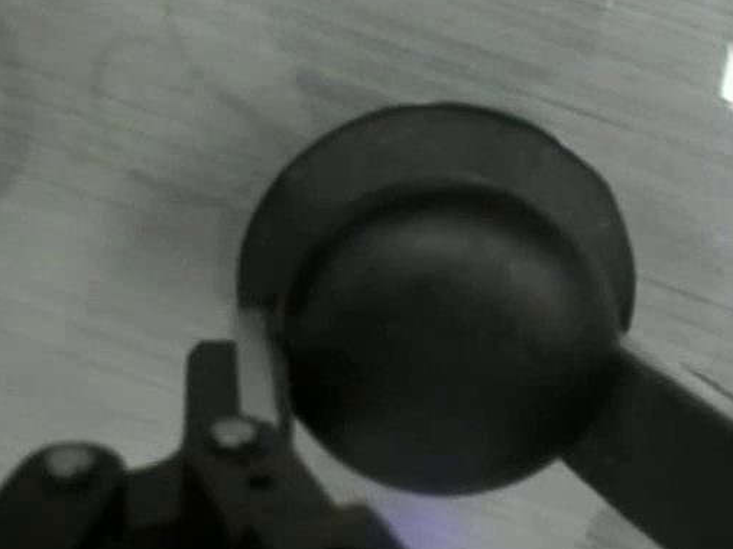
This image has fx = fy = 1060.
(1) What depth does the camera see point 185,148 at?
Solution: Around 199mm.
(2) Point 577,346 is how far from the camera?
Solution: Depth: 154mm.
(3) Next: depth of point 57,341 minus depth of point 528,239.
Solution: About 62mm further away.
